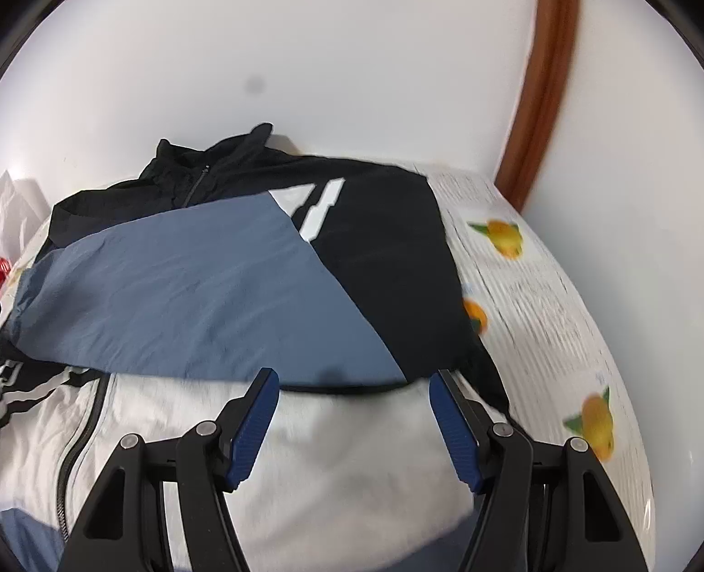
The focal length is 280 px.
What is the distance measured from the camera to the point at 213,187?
1.026 feet

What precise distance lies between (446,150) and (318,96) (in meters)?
0.232

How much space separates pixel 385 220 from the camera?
266 mm

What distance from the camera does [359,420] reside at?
0.150 m

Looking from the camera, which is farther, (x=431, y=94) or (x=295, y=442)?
(x=431, y=94)

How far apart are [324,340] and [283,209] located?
0.511ft

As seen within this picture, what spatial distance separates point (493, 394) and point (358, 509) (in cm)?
11.0

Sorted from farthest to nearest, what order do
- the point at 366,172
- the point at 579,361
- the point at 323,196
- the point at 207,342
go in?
the point at 366,172
the point at 323,196
the point at 579,361
the point at 207,342

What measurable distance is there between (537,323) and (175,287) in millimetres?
314

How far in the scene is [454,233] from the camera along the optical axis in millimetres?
294

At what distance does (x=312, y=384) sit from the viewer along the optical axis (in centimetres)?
15.1

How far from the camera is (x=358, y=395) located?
0.161 meters

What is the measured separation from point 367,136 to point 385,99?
0.224 feet

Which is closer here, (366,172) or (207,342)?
(207,342)

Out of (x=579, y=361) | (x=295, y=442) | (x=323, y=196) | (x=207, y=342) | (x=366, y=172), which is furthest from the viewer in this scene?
(x=366, y=172)

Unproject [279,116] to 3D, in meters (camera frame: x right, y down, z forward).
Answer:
(-0.110, -0.259, 0.361)

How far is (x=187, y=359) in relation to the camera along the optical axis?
0.153 metres

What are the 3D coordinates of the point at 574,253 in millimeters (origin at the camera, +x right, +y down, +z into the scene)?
(344, -56, 332)

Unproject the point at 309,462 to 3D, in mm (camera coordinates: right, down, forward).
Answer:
(-23, 93, 126)

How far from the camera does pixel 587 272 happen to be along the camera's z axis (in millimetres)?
307

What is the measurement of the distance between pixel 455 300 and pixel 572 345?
14.4 cm

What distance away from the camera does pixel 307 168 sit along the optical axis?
33.2 centimetres

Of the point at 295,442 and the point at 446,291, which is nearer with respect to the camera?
the point at 295,442
